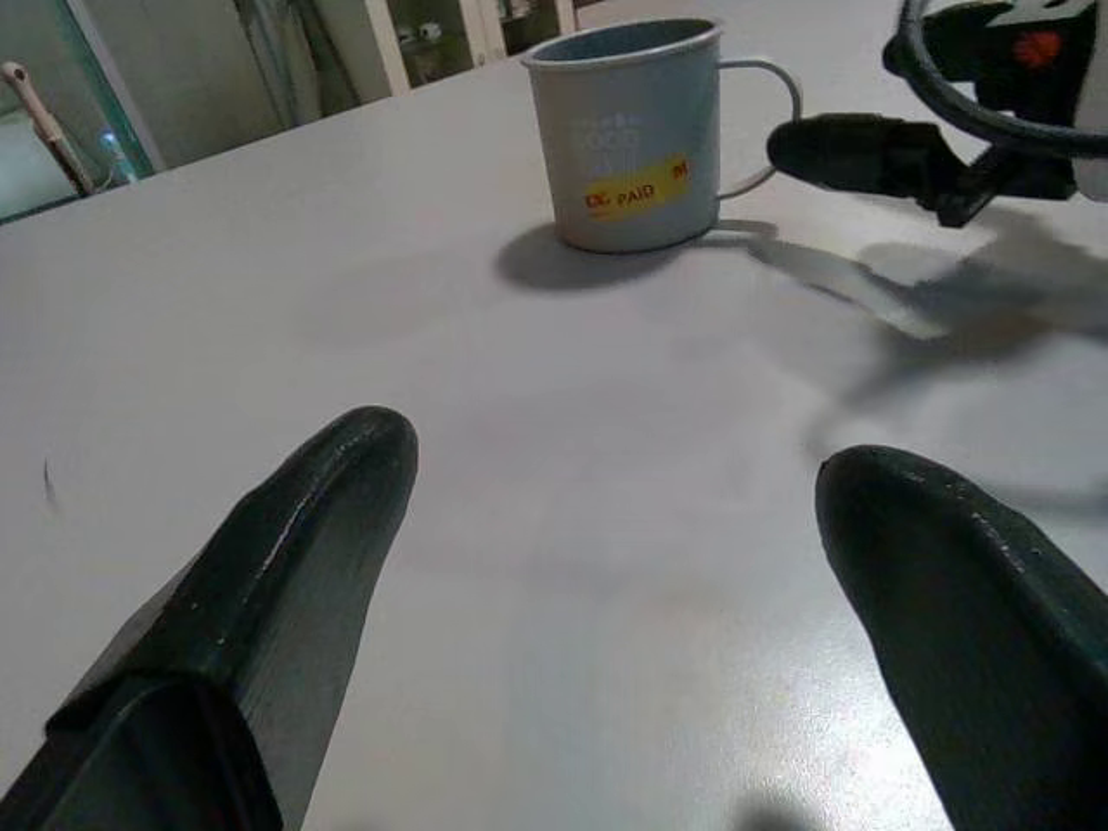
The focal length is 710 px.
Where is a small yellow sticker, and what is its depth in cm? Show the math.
Position in the image: (617, 198)
Opposite edges: (586, 208), (688, 174)
Apparent size = √((688 - 586)² + (208 - 174)²) = 108 px
True size ≈ 4.4 cm
Distance from the camera = focal length · true size / apparent size = 710 · 4.4 / 108 = 28.9 cm
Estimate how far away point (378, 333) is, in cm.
28.2
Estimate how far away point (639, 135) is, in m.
0.278
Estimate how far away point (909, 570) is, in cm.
8.1
